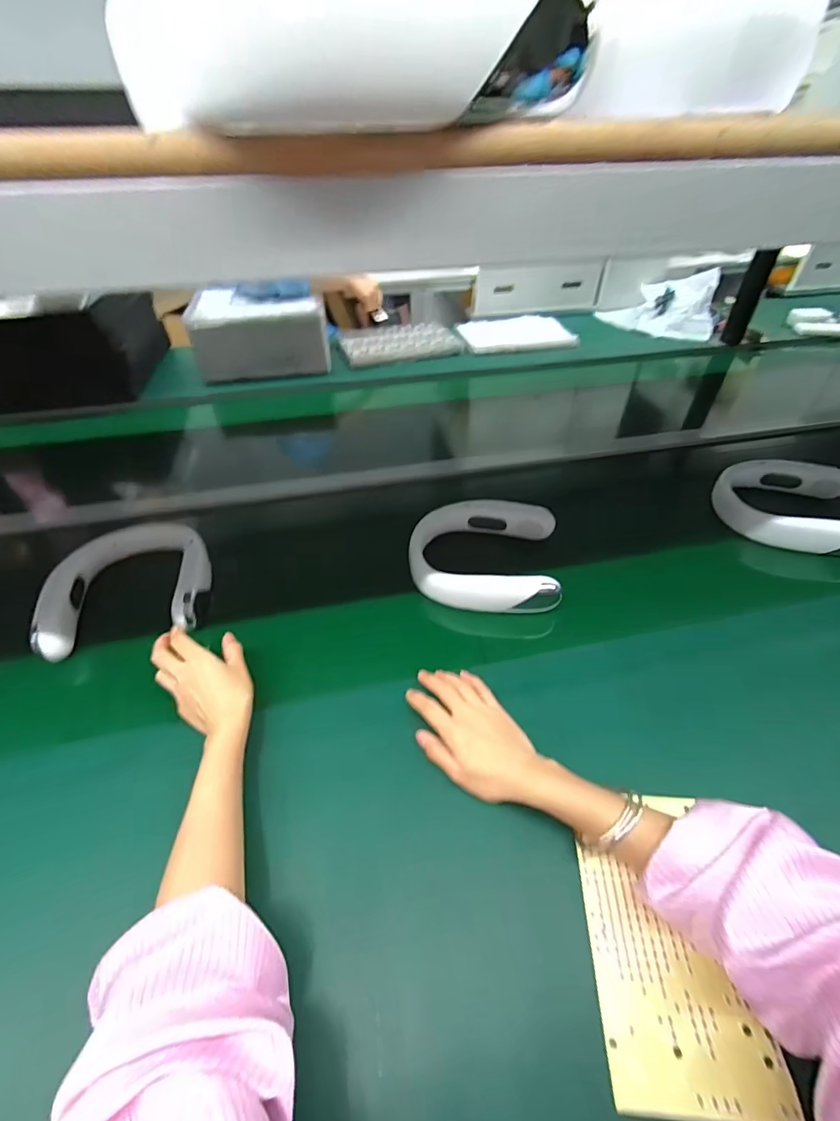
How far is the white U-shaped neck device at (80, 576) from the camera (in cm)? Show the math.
Edge pixels: (31, 619), (212, 574)
True size ≈ 25.1 cm
Apparent size = sqrt((212 - 31)^2 + (619 - 574)^2) = 187 px
Focal length ≈ 450 px
Depth = focal length * true size / apparent size = 450 * 25.1 / 187 = 60.4 cm
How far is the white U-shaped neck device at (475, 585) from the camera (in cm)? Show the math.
Edge pixels: (414, 583), (559, 583)
True size ≈ 20.6 cm
Apparent size = 559 - 414 = 145 px
Depth = focal length * true size / apparent size = 450 * 20.6 / 145 = 63.9 cm
